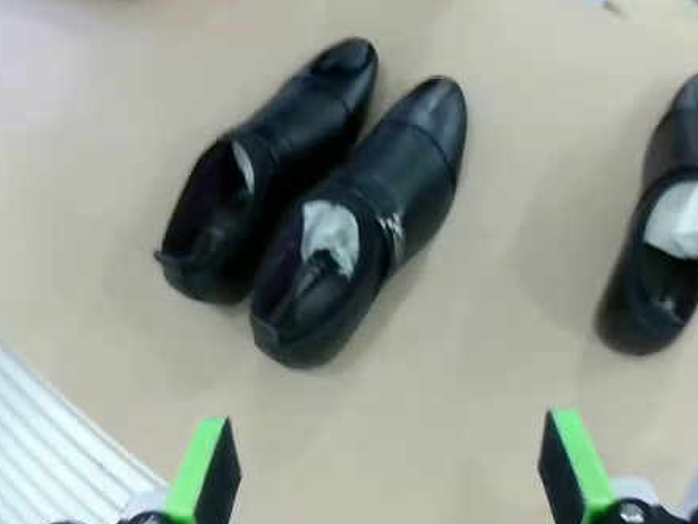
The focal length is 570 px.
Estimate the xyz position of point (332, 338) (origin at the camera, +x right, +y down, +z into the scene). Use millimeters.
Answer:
(-12, 55, 410)

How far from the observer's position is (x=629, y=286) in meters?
0.358

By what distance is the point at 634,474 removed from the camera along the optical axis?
0.395 meters

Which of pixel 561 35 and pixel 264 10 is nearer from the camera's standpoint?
pixel 561 35

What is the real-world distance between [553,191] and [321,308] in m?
0.223

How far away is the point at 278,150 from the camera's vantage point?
0.434 metres

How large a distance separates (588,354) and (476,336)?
0.093 meters

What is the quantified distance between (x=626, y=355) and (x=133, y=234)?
45.6 centimetres

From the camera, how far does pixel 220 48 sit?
1.862 feet

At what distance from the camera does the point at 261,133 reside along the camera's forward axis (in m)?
0.435

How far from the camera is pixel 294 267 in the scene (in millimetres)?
414

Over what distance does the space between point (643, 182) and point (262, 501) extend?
0.420 m

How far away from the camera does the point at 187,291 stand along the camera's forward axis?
1.413ft

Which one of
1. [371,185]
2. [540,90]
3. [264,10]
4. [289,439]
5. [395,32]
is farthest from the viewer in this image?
[264,10]

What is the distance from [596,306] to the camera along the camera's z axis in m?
0.434

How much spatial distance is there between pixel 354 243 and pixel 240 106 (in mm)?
220

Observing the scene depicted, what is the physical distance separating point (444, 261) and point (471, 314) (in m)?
0.050

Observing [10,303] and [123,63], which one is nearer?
[10,303]

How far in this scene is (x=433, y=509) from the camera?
419mm

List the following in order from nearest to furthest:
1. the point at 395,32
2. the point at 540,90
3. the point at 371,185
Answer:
the point at 371,185
the point at 540,90
the point at 395,32

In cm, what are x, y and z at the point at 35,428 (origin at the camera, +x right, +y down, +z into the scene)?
(-40.9, 21.4, 64.7)

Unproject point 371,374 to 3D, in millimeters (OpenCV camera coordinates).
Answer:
(18, 91, 455)

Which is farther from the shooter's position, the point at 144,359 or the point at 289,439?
the point at 144,359
